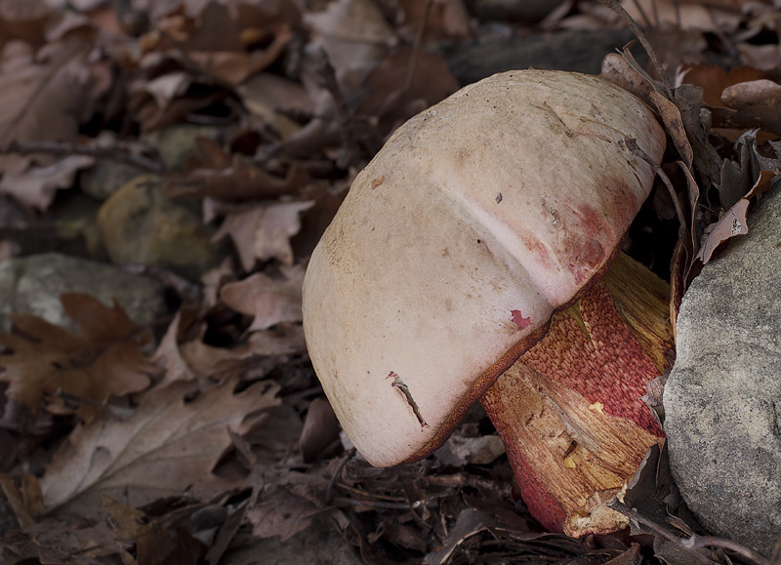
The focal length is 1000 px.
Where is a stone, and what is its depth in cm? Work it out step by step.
Pixel: (155, 230)
Edges: (103, 203), (217, 263)
Size in pixels = √((217 − 103)² + (263 − 203)²) = 129 px
Real size ≈ 6.5 cm
Distance = focal length × real size ÷ size in pixels = 1000 × 6.5 ÷ 129 = 50.4 cm
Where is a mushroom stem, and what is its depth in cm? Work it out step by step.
Pixel: (586, 401)
Edges: (545, 526), (633, 261)
Size in pixels = √((633 − 545)² + (526 − 261)²) = 279 px
Real size ≈ 8.4 cm
Distance = focal length × real size ÷ size in pixels = 1000 × 8.4 ÷ 279 = 30.1 cm
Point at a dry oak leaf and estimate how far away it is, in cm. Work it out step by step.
Pixel: (152, 449)
Edges: (43, 496), (275, 396)
Size in pixels = √((275 − 43)² + (496 − 396)²) = 253 px
Real size ≈ 10.1 cm
Distance = focal length × real size ÷ size in pixels = 1000 × 10.1 ÷ 253 = 39.9 cm
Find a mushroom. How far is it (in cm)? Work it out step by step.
Pixel: (474, 261)
Edges: (357, 448), (592, 77)
Size in pixels = √((592 − 357)² + (448 − 77)²) = 439 px
Real size ≈ 12.0 cm
Distance = focal length × real size ÷ size in pixels = 1000 × 12.0 ÷ 439 = 27.3 cm
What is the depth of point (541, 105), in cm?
28.4
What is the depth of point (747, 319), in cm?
27.3
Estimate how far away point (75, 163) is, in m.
0.567
